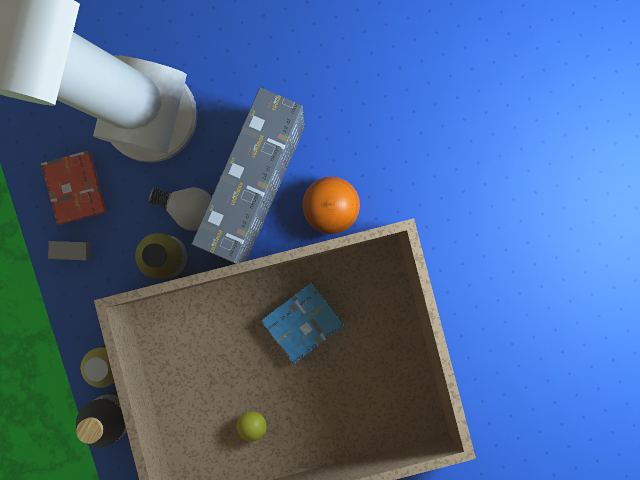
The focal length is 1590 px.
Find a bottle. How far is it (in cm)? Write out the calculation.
Position in the image: (161, 256)
Edge pixels: (161, 234), (161, 278)
Span in pixels = 278 - 234 = 44 px
Actual span ≈ 5.6 cm
Distance from the camera = focal length × actual span / span in pixels = 1590 × 5.6 / 44 = 202.4 cm
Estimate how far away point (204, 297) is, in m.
2.141
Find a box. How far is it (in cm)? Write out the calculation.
Position in the image: (251, 177)
Edge pixels: (217, 255), (285, 99)
Span in pixels = √((285 - 217)² + (255 - 99)²) = 170 px
Actual span ≈ 20.1 cm
Distance from the camera = focal length × actual span / span in pixels = 1590 × 20.1 / 170 = 188.0 cm
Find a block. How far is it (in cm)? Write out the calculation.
Position in the image: (69, 250)
Edge pixels: (48, 249), (90, 251)
Span in pixels = √((90 - 48)² + (251 - 249)²) = 42 px
Actual span ≈ 5.6 cm
Distance from the camera = focal length × actual span / span in pixels = 1590 × 5.6 / 42 = 212.0 cm
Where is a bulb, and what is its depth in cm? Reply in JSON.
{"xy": [182, 205], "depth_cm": 209.2}
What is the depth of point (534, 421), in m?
2.141
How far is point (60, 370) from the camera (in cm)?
306.1
